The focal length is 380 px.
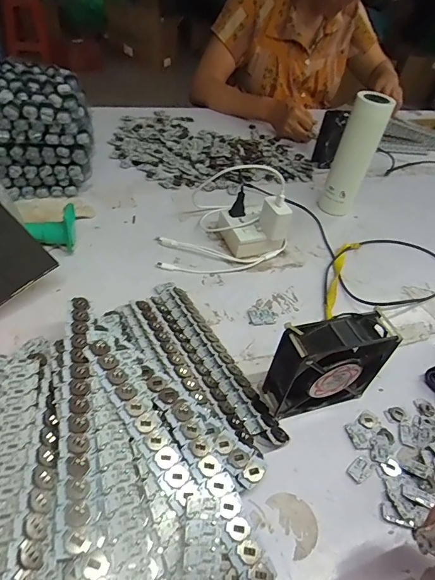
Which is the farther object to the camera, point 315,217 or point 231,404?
point 315,217

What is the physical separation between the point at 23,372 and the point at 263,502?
0.265 metres

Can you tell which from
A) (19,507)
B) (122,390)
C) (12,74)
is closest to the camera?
(19,507)

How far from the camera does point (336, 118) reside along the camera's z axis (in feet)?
2.734

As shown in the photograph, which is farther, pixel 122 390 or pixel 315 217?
pixel 315 217

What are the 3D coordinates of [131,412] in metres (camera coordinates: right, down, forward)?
(-0.081, 0.115, 0.359)

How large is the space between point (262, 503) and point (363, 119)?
2.073 feet

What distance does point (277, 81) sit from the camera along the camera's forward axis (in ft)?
3.770

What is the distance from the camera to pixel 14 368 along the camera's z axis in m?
0.374

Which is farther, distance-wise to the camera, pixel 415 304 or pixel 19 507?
pixel 415 304

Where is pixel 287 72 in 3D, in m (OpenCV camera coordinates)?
(0.210, -0.656, 1.149)

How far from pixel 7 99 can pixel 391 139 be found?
3.045 feet

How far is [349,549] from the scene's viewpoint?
350mm

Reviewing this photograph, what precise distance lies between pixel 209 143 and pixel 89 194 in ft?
1.090

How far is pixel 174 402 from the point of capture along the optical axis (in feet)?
1.257

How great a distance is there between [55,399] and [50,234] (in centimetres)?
28.2

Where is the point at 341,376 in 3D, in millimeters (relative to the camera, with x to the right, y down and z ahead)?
(132, 92, 406)

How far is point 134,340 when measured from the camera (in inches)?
17.75

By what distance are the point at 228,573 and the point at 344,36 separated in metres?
1.377

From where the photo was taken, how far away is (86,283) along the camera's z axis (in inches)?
21.57

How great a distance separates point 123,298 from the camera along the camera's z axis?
531mm

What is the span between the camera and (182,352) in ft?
1.498

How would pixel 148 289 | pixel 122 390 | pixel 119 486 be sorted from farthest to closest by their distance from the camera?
pixel 148 289
pixel 122 390
pixel 119 486
